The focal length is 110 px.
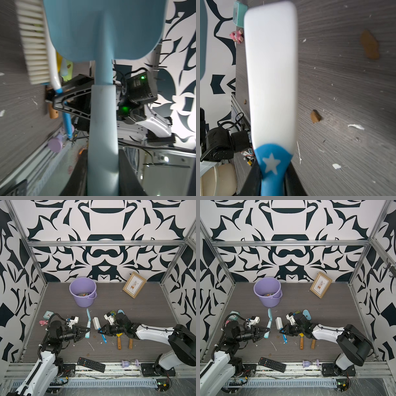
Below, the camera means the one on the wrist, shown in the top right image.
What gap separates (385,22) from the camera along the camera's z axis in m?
0.117

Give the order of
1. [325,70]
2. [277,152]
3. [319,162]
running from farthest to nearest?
[319,162] → [325,70] → [277,152]

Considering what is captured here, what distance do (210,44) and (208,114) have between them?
327 mm

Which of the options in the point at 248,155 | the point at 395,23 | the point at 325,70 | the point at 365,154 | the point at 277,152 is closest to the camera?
the point at 277,152

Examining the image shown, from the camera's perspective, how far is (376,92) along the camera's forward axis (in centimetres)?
12.6

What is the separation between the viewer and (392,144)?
12.1cm

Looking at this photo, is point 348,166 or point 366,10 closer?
point 366,10

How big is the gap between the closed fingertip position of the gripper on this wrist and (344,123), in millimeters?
96

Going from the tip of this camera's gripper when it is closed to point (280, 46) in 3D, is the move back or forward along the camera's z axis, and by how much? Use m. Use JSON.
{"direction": "back", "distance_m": 0.039}

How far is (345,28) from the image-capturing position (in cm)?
13.9

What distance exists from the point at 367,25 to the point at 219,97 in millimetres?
612

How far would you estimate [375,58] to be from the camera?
0.124 m

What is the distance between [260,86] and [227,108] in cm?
63.0

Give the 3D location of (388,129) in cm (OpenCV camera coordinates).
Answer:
(8.1, 2.7, 12.2)

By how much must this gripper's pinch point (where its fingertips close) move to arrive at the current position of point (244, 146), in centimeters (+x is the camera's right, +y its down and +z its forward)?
(-15.6, 9.9, 23.8)

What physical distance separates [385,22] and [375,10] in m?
0.015

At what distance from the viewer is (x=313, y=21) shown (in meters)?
0.165

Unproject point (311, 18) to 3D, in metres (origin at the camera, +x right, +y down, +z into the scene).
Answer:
(0.017, -0.106, 0.166)

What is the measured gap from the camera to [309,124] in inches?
7.32

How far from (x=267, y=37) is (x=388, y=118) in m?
0.127

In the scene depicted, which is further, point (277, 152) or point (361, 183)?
point (361, 183)

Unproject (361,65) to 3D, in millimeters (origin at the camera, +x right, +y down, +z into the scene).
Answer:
(64, -32, 132)

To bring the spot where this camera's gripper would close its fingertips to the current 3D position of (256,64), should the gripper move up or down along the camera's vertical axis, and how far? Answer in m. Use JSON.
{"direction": "up", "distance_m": 0.067}

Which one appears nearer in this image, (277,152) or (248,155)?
(277,152)

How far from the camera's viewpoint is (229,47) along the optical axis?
0.458 m

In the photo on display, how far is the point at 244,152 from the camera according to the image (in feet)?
1.186

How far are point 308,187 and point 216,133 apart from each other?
27.2cm
